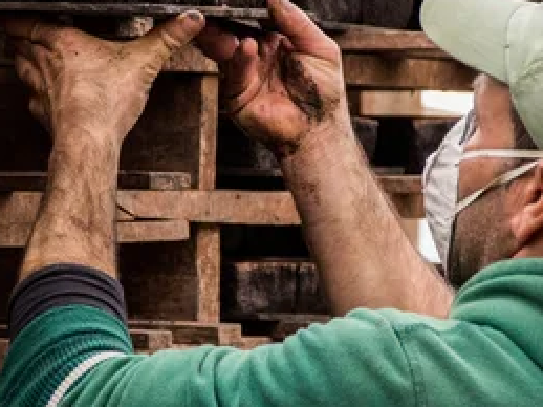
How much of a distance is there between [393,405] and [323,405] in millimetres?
104

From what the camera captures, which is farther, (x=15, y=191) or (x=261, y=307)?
(x=261, y=307)

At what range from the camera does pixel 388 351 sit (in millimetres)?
6226

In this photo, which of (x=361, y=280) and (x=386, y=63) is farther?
(x=386, y=63)

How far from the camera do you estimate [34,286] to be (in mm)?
6861

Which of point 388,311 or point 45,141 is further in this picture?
point 45,141

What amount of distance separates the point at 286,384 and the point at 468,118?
1947 millimetres

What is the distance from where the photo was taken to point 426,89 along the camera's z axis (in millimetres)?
10729

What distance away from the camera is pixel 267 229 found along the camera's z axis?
10731mm

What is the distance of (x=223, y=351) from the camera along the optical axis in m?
6.52

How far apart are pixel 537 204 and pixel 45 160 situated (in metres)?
2.92

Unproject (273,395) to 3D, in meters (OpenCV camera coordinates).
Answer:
(0.00, 0.28, 6.21)

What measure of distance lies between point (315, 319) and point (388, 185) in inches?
18.0

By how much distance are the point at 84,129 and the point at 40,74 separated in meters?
0.41

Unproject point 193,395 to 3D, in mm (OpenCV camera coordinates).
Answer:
(-117, 289, 6297)

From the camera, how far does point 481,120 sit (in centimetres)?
719

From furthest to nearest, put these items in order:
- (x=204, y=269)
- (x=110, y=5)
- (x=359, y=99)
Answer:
(x=359, y=99) → (x=204, y=269) → (x=110, y=5)

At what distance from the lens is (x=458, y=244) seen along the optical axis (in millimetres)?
7213

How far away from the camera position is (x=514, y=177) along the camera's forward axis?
694cm

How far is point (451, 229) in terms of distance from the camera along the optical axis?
7.35 metres

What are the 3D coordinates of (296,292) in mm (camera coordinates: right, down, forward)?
(63, 223, 10487)

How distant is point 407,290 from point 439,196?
0.29m

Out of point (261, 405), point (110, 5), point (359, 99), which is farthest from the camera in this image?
point (359, 99)
